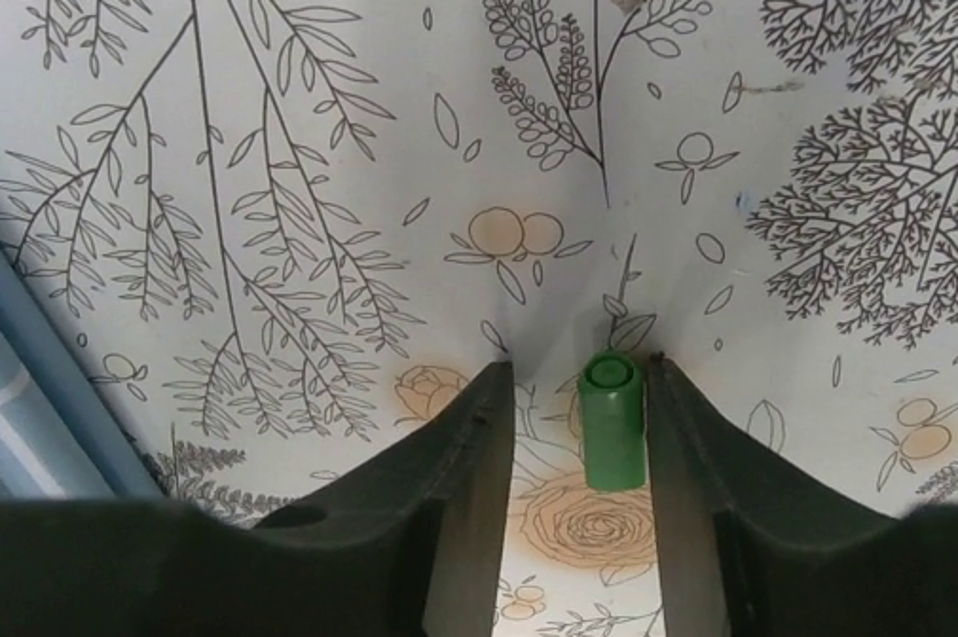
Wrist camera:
> Give me the fingertip distance to the green cap.
About 1.0 cm from the green cap.
